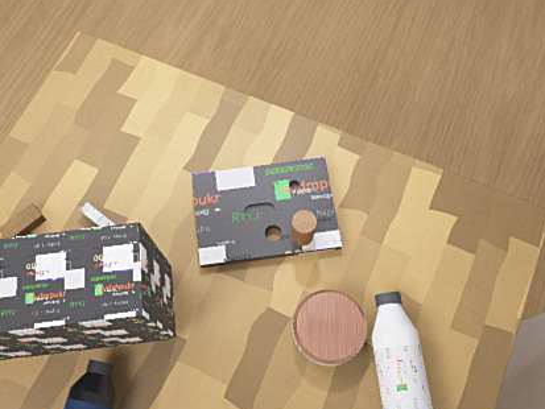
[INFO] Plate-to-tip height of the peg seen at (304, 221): 55mm
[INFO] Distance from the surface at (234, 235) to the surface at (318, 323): 153mm
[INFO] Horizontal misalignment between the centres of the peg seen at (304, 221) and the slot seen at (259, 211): 63mm
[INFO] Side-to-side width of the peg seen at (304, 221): 28mm
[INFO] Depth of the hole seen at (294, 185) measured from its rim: 8mm
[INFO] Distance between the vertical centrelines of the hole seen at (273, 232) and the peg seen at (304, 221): 37mm
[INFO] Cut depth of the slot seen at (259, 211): 5mm
